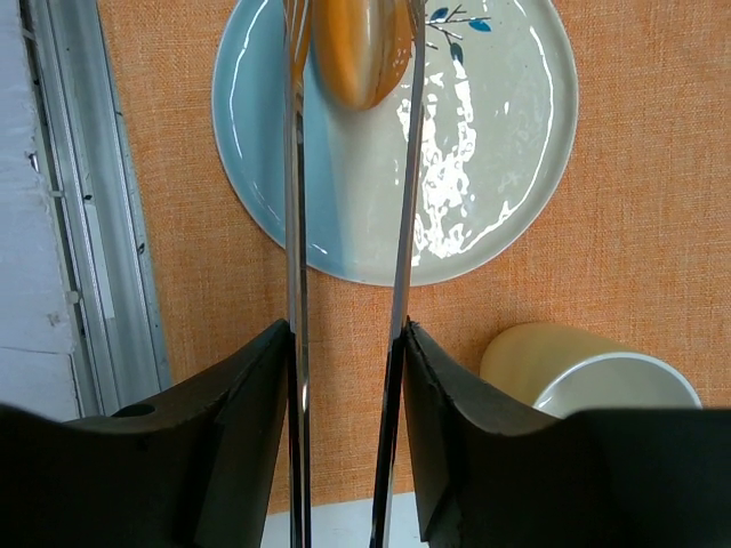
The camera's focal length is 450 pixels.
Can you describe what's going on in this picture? A gripper with two long, thin metal fingers reaches over a shiny blue and pale grey plate holding a glossy orange-brown, bun-like item. The plate sits on a woven orange cloth, with a yellowish cup lying on its side nearby. A metal rail runs along the left side.
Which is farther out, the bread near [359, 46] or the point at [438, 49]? point at [438, 49]
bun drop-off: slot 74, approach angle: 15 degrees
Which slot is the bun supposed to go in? Slot 74
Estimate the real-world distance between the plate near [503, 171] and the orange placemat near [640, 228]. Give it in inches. 3.7
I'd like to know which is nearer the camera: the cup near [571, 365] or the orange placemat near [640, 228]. cup
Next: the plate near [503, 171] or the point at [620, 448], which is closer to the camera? point at [620, 448]
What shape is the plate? Round
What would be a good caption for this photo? A gripper reaches over a two-tone plate on an orange cloth, beside a tipped-over cup.
